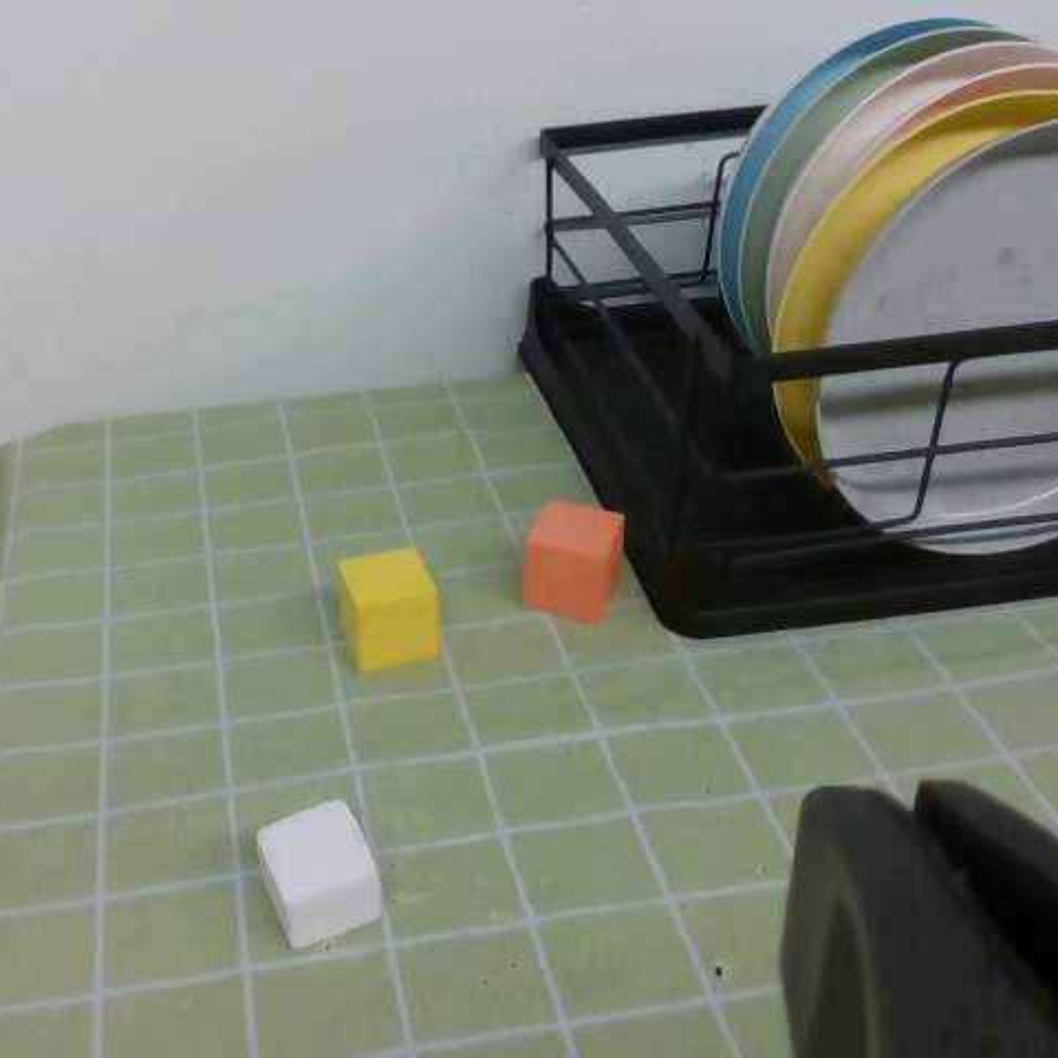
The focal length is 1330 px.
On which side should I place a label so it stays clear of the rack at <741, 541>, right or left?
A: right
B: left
B: left

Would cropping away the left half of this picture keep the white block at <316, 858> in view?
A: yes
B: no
B: no

